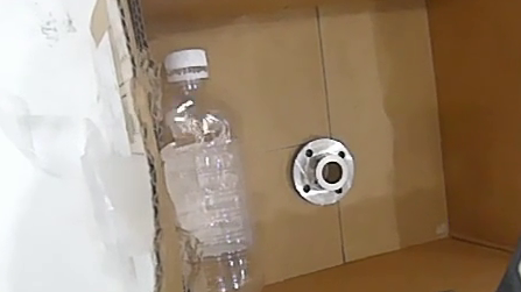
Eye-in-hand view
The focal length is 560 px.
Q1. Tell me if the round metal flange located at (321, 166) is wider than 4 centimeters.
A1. Yep.

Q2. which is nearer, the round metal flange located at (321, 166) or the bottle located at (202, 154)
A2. bottle

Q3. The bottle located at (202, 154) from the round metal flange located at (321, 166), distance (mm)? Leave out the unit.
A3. 118

